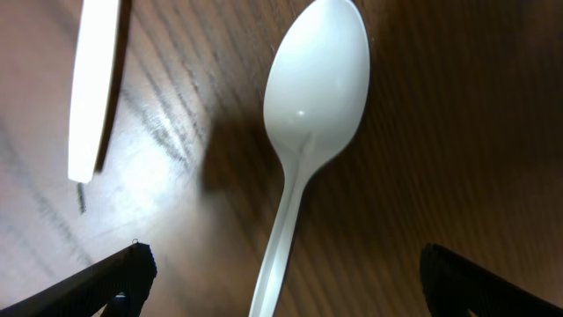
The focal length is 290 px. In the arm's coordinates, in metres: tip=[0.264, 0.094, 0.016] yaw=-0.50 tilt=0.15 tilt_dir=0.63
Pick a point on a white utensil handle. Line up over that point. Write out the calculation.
White utensil handle: pixel (274, 262)
Where the gripper would land: (276, 215)
Offset right in the image ≈ 0.000 m
Offset up in the image ≈ -0.024 m
Image right, in the arm's axes = (cos(yaw), sin(yaw)) = (cos(-0.50), sin(-0.50)) = (0.878, -0.479)
Image up, in the arm's axes = (-sin(yaw), cos(yaw)) = (0.479, 0.878)
Move = offset right * image right + offset up * image up = 0.000 * (0.878, -0.479) + (-0.024) * (0.479, 0.878) = (-0.011, -0.021) m
New position = tip + move = (0.264, 0.094) + (-0.011, -0.021) = (0.253, 0.073) m
Distance to move = sqrt((-0.011)^2 + (-0.021)^2) = 0.024 m
Lined up before moving (within 0.02 m)? 0.024 >= 0.02, so no
